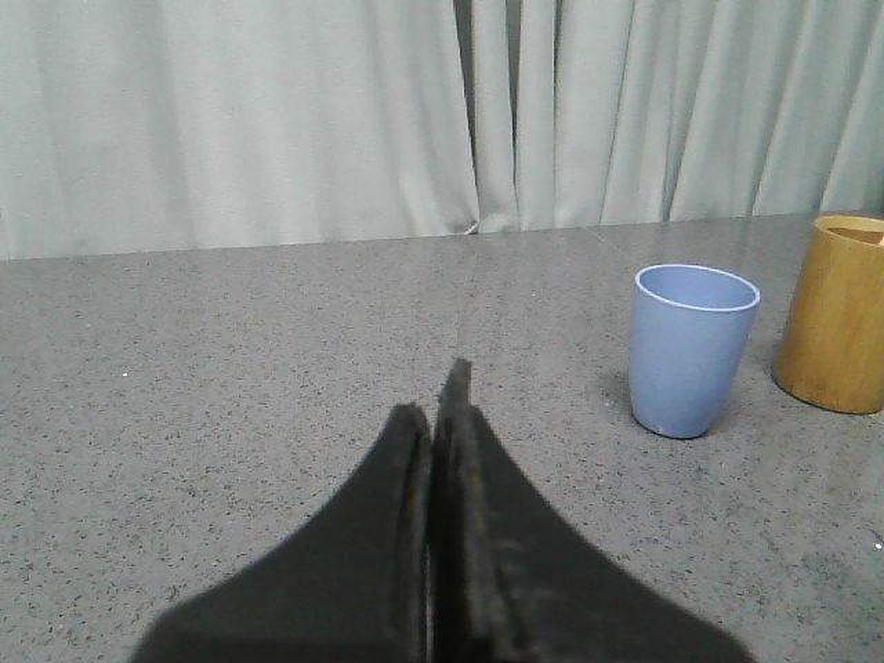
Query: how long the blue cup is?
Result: That's around 121 millimeters.
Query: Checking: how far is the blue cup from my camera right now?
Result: That's 432 millimeters.
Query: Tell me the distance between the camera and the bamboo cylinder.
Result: 483 millimeters or so.
